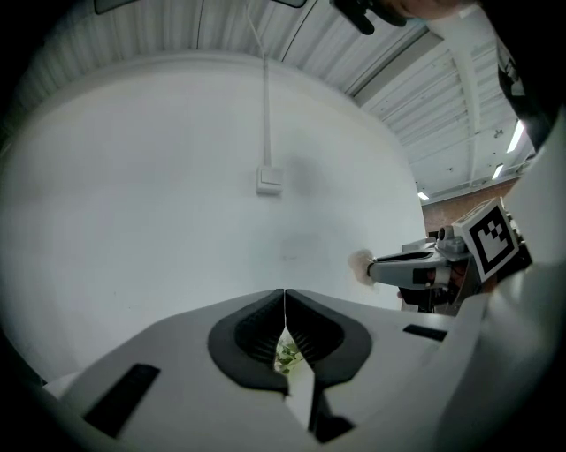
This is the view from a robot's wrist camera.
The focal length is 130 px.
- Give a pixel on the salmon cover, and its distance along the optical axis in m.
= not in view
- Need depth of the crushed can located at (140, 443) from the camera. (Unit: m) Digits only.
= no crushed can in view
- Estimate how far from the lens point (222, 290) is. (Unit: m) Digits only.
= 0.35
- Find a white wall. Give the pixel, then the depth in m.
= (160, 194), 0.31 metres
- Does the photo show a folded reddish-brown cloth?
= nope
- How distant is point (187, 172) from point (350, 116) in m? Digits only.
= 1.19
